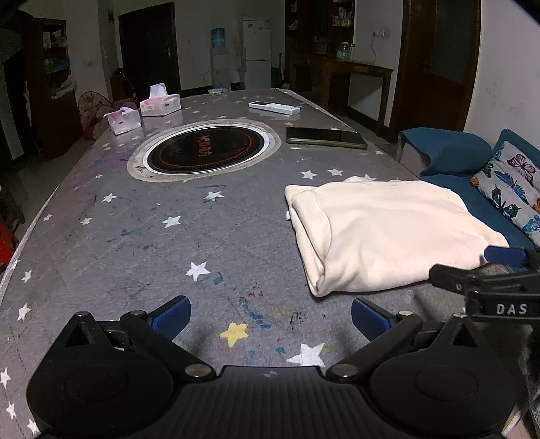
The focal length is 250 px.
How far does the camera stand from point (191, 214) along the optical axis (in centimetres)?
29.9

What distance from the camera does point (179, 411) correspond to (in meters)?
0.044

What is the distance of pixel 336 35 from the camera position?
2.460m

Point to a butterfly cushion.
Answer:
(513, 189)

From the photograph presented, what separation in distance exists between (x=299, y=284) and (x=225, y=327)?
0.249 ft

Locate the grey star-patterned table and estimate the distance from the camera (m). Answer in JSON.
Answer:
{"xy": [189, 243], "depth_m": 0.262}

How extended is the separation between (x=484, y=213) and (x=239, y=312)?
1.191m

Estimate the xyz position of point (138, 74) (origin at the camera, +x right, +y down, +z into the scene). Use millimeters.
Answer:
(-2427, -2954, 3380)

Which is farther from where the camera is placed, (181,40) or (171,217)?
(181,40)

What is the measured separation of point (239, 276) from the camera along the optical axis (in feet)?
0.757

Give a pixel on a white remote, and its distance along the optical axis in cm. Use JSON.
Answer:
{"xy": [274, 107], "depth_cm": 62.5}

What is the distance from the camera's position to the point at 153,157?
17.50 inches

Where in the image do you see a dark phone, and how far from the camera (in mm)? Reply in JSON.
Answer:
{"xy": [326, 137], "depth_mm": 466}

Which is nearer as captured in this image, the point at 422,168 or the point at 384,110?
the point at 422,168

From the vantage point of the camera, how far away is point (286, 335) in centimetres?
18.8

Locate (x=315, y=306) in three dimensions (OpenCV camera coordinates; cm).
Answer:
(3.8, 6.0, 20.7)

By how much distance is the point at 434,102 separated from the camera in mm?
1642

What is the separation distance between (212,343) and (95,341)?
130 millimetres

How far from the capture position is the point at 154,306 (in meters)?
0.204

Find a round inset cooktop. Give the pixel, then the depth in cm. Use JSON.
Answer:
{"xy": [206, 150], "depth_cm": 45.8}

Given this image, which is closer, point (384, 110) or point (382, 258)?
point (382, 258)

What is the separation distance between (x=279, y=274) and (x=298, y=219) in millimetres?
70

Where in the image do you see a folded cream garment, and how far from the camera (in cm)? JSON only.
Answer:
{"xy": [381, 233], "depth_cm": 23.6}
